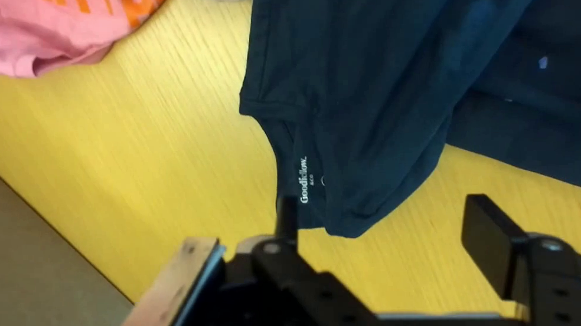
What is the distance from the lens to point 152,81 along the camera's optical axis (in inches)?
15.18

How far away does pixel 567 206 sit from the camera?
34.0cm

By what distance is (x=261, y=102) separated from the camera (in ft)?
1.080

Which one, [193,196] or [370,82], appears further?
[193,196]

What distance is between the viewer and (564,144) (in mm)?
312

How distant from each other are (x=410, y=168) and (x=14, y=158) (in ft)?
1.274

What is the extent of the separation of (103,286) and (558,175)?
44.6 centimetres

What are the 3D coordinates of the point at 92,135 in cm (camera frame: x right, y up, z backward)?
(-18.6, 2.5, -41.8)

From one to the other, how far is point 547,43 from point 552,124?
59 millimetres

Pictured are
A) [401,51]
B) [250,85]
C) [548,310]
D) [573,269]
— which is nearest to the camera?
[548,310]

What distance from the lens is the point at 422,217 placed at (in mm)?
368

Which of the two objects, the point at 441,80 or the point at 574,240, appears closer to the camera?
the point at 441,80

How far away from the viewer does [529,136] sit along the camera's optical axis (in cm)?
31.6

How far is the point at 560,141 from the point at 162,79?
0.322 meters

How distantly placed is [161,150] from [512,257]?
1.104ft

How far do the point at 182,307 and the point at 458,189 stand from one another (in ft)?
1.000

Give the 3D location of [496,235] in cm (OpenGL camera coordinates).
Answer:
(6.8, -2.4, -13.9)

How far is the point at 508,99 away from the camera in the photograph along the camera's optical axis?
30.9cm

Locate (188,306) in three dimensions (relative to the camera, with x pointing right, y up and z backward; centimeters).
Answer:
(-2.3, -3.2, -9.6)

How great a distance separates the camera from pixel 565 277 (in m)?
0.098

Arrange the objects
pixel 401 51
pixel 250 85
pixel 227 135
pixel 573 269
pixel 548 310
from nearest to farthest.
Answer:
1. pixel 548 310
2. pixel 573 269
3. pixel 401 51
4. pixel 250 85
5. pixel 227 135

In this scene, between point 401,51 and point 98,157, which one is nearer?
point 401,51

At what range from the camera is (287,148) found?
34.4 centimetres
